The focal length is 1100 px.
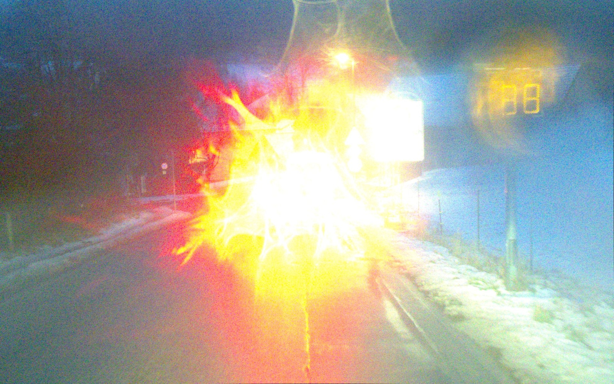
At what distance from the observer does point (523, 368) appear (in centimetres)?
857

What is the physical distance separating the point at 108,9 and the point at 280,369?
41480 mm

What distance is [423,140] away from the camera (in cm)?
2873

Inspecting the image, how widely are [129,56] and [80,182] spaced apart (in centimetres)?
1619

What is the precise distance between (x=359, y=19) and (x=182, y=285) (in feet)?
46.4

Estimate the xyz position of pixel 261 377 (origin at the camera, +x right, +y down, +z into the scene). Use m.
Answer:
(-0.34, 1.45, 8.48)

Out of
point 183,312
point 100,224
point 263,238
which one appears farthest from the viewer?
point 100,224

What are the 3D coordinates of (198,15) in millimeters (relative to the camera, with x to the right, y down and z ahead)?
(-7766, -12447, 79618)

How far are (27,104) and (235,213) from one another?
711cm

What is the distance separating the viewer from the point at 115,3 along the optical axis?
47.7 m

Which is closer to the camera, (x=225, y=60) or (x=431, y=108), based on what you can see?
(x=431, y=108)

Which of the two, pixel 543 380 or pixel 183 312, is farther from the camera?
pixel 183 312

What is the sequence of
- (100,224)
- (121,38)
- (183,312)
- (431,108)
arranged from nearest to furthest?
(183,312) < (431,108) < (100,224) < (121,38)

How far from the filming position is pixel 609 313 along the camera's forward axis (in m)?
12.0

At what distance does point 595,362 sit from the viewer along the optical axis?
29.0ft

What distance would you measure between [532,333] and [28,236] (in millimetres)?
21281

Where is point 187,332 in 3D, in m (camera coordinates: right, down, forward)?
(-1.16, 1.41, 10.83)

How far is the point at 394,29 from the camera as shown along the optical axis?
1125 inches

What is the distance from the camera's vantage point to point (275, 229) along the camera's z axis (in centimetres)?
2590

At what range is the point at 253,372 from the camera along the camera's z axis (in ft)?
28.4

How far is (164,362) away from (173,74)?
40.9 m

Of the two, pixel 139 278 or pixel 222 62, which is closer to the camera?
pixel 139 278

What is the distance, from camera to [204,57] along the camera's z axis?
262ft
